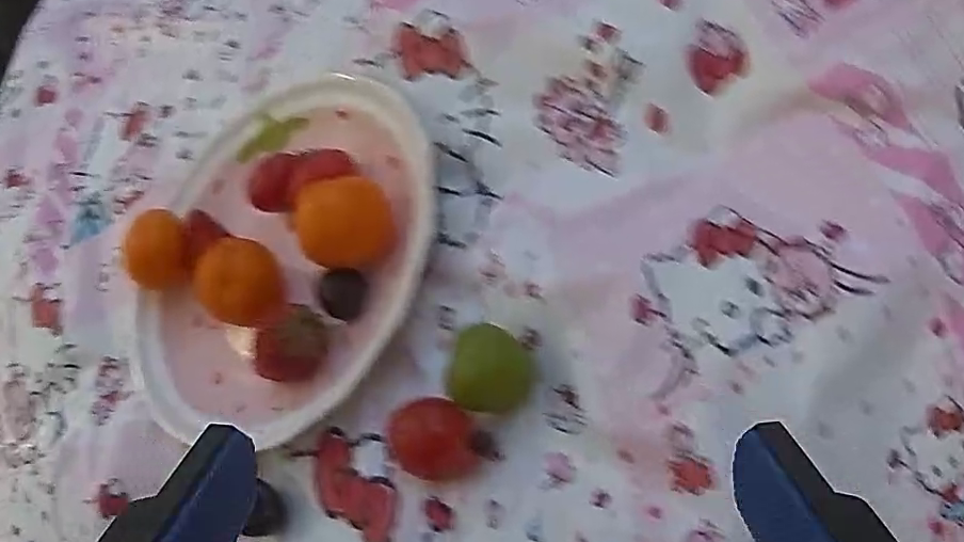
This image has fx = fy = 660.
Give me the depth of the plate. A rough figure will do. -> around 0.31 metres
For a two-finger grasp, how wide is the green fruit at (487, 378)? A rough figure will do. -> around 0.03 metres
